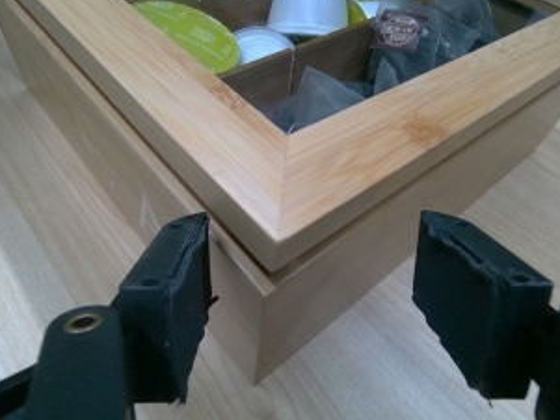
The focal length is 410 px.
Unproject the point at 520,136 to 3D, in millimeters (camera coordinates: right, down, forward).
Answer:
(114, -35, 191)

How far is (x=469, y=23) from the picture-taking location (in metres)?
0.20

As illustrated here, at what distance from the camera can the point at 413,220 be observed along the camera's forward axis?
151 mm

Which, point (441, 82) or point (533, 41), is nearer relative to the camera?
point (441, 82)

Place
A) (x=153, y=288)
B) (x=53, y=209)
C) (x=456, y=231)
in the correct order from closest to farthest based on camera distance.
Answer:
(x=153, y=288) < (x=456, y=231) < (x=53, y=209)

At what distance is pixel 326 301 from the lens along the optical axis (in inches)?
5.23

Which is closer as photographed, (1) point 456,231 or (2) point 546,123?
(1) point 456,231

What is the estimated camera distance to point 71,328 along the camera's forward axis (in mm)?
62

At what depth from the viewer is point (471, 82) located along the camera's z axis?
0.427ft

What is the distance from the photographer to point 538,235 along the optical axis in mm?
214

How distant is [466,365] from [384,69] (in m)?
0.14

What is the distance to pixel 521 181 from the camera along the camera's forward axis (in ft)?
0.78

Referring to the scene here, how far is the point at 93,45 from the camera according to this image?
0.11m

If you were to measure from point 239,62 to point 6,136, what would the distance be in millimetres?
140

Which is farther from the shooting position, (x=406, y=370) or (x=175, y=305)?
(x=406, y=370)

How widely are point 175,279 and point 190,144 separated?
36mm

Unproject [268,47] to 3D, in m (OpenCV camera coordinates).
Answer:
(-0.005, -0.077, 0.192)

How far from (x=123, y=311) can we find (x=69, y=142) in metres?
0.19

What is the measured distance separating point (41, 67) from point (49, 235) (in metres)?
0.08

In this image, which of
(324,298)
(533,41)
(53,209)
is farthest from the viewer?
(53,209)

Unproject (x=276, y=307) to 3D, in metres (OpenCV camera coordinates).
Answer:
(-0.001, 0.022, 0.093)

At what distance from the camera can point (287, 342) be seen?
0.14m

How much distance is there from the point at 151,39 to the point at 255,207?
0.06m
